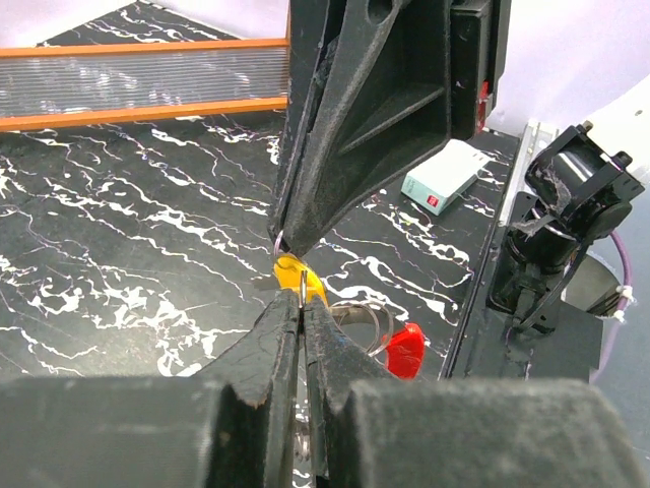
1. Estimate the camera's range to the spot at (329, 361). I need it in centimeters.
8.4 centimeters
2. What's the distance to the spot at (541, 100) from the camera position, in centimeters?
67.1 centimeters
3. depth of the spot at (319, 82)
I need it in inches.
5.6 inches
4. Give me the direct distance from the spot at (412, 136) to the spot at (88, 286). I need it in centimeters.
34.2 centimeters
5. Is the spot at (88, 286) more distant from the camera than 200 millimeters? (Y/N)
Y
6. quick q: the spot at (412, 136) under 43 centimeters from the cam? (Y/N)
Y
